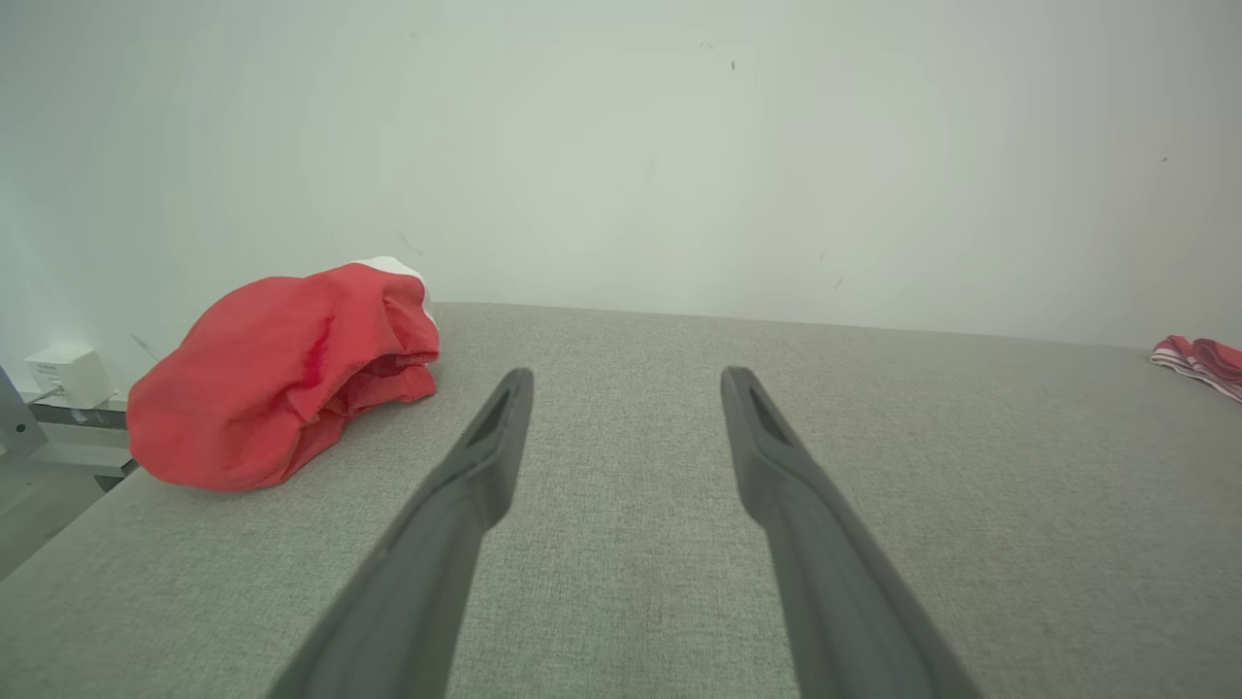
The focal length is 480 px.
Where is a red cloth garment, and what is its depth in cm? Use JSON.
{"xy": [308, 348], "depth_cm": 26.2}
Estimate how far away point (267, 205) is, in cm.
60.7
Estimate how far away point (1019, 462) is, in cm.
28.8
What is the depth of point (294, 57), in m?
0.532
